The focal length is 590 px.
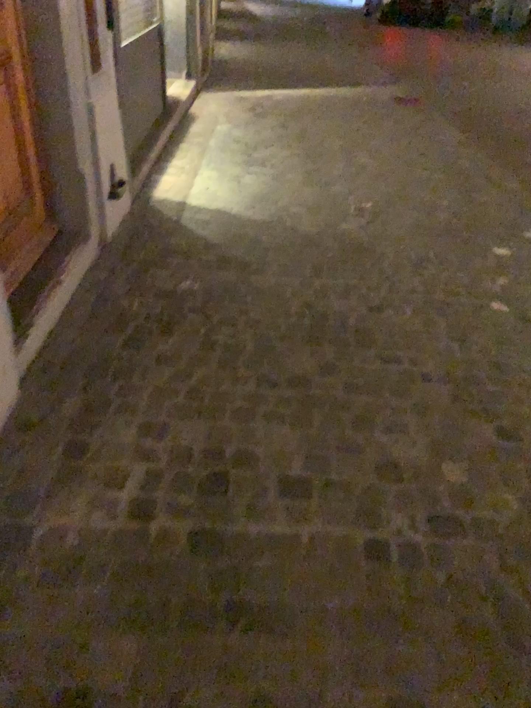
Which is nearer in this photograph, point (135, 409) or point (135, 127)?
point (135, 409)

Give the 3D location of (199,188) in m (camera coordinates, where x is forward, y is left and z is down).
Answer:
(3.96, 0.44, -1.06)

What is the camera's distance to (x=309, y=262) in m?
3.08

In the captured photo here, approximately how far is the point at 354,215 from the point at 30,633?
10.0 ft

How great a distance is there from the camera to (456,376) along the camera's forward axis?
2.29 m

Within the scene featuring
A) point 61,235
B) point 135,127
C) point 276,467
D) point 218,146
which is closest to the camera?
point 276,467

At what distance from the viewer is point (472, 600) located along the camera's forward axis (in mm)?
1463

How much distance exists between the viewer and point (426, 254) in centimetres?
332

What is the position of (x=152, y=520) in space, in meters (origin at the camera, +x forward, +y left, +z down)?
(1.58, 0.30, 0.47)

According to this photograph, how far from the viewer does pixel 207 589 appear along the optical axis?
1.43 metres

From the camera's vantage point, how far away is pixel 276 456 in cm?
183

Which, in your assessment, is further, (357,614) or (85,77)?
(85,77)

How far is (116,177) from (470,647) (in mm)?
2785

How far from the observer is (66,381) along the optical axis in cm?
205

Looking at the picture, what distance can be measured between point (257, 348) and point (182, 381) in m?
0.37

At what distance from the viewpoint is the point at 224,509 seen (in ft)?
5.37

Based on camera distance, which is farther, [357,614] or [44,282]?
[44,282]

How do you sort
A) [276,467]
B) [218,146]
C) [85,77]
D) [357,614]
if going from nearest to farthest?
[357,614], [276,467], [85,77], [218,146]

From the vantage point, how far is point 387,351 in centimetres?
240

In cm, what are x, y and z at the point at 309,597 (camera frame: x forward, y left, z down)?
(143, -11, 61)

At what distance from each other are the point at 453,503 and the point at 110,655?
1018 millimetres

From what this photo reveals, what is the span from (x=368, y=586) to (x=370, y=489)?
1.09 feet

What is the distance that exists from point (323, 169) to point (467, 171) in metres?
1.18
